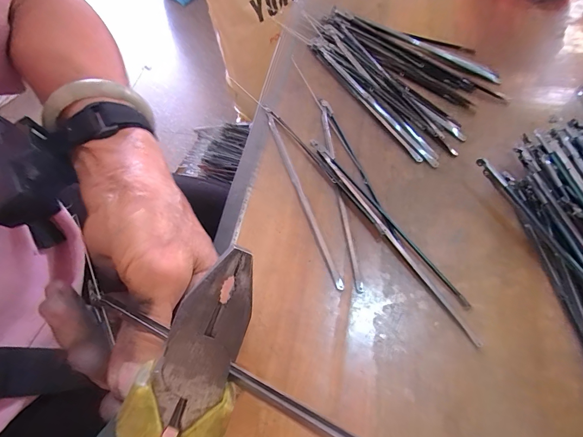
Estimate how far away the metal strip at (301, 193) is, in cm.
26.3
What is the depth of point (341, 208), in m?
0.256
